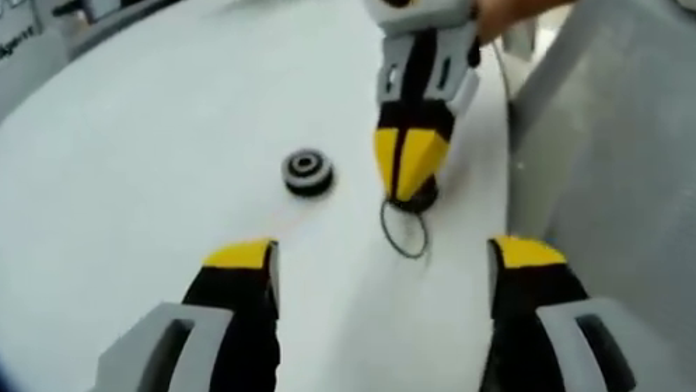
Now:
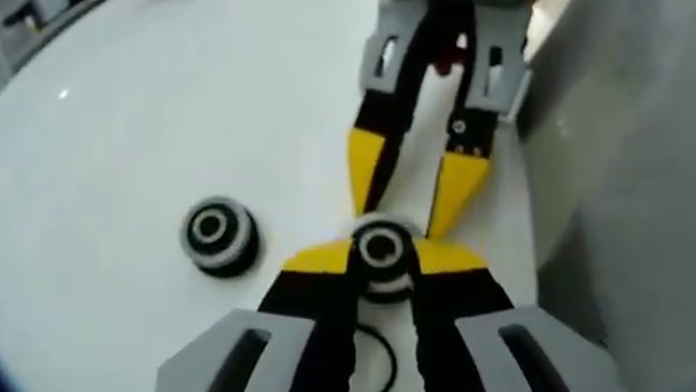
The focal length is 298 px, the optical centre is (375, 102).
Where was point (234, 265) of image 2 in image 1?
[317, 184]
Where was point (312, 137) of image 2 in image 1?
[368, 121]
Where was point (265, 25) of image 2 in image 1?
[328, 46]
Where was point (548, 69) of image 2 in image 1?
[534, 86]
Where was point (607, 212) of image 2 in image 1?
[562, 178]
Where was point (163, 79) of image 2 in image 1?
[247, 77]
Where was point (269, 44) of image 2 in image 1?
[333, 60]
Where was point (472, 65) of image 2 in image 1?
moved
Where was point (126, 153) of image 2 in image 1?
[222, 125]
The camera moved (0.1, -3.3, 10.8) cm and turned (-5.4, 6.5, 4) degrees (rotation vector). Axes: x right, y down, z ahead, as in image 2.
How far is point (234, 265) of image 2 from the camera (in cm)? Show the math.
In image 1: (317, 184)
Lens distortion: too large to triangulate
Estimated depth ≈ 11.9 cm
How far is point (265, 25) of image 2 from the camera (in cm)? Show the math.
In image 1: (328, 46)
Lens distortion: too large to triangulate
Estimated depth ≈ 35.2 cm
